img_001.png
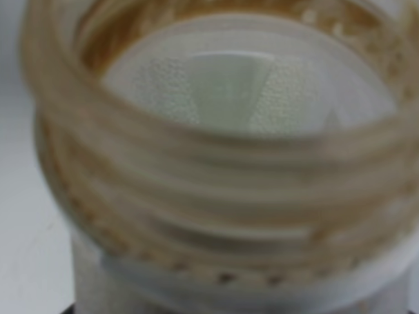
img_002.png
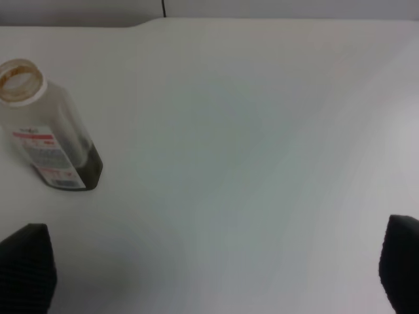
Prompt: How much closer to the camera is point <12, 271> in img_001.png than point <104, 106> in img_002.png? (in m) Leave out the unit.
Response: 0.285

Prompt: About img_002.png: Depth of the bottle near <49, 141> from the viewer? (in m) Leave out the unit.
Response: 0.325

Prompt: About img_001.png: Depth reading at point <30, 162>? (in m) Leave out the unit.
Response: 0.199

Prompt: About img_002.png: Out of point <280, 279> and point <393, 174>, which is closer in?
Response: point <280, 279>

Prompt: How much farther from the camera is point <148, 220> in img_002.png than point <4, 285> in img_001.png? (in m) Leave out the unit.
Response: 0.197

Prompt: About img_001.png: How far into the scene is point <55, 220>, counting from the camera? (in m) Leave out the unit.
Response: 0.200

